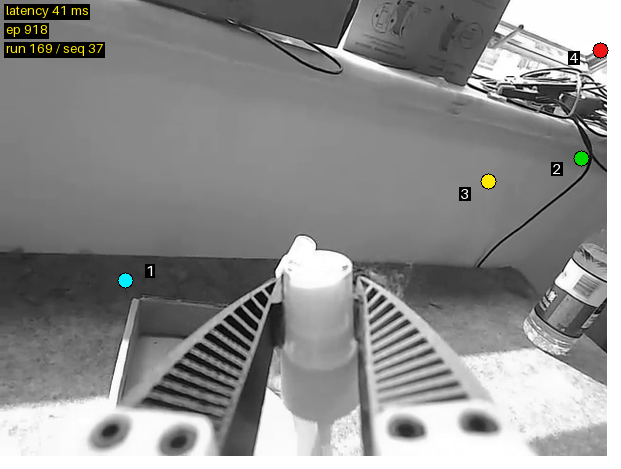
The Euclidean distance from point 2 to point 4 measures 71 cm.
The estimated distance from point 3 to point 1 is 51 cm.
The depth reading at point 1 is 45 cm.
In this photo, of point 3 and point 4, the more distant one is point 4.
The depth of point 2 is 68 cm.
